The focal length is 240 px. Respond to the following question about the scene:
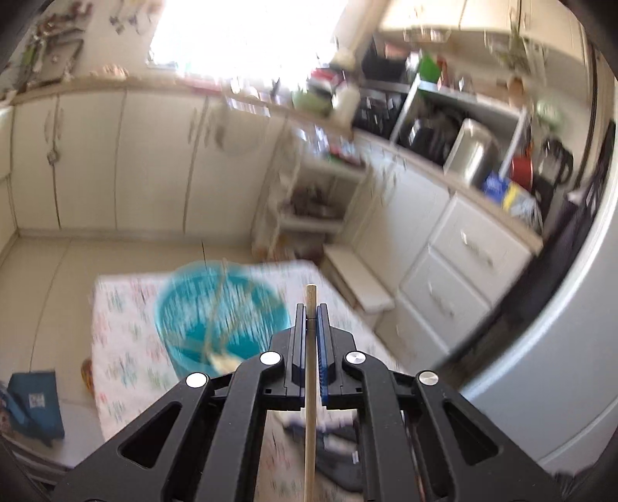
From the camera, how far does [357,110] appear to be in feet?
3.994

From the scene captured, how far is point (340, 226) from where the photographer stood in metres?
1.156

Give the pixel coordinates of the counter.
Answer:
(71, 85)

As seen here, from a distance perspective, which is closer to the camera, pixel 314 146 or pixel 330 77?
pixel 314 146

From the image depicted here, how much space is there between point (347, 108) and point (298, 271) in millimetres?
994

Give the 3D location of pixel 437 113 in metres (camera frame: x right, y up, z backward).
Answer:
(0.705, 0.745, -0.987)

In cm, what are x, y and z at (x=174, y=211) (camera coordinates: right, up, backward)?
(-63.3, 18.9, -99.6)

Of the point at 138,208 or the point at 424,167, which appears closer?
the point at 424,167

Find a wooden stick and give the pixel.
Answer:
[310, 385]

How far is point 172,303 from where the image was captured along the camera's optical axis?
0.204 meters

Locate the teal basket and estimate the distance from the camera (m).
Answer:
(186,309), 0.226 m

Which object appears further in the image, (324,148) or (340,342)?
(324,148)

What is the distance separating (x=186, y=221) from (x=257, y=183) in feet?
1.314

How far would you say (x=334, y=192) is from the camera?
123.8 centimetres

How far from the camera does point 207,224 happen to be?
1119 mm

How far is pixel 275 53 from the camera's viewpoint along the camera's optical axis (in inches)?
45.63

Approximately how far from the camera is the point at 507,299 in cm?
54.2

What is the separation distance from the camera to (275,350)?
0.289 ft

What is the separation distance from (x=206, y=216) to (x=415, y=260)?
3.171 ft

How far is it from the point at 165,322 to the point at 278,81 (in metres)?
1.503
